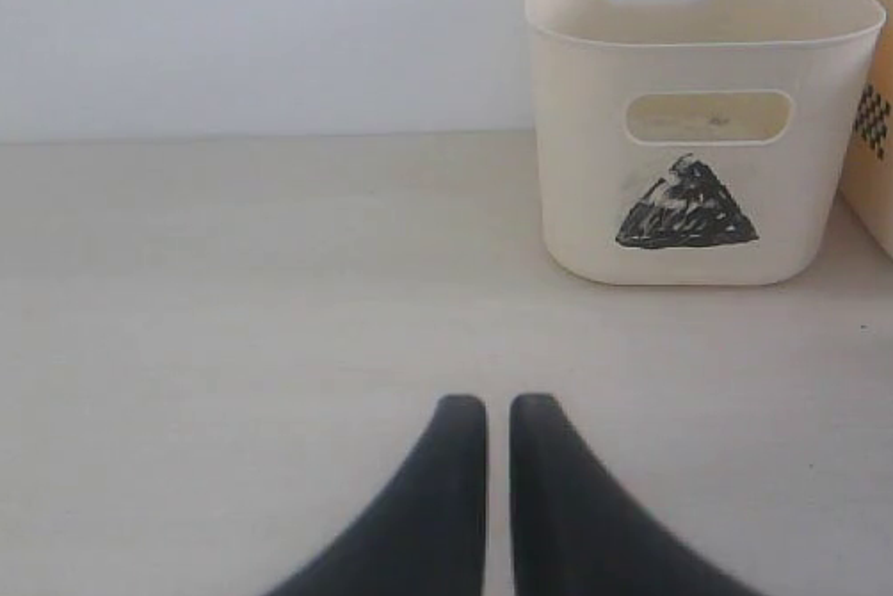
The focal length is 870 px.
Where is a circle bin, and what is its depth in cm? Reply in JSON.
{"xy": [701, 57], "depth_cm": 40.1}
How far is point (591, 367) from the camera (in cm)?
43.2
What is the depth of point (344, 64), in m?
0.668
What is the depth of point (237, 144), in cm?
68.6
